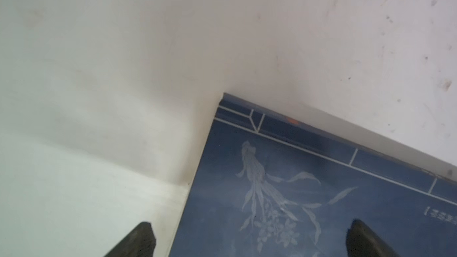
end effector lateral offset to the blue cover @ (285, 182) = Right by 16 mm
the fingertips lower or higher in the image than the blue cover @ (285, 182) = Lower
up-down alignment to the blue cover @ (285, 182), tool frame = Up by 10 mm
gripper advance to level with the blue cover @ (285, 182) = 17 mm
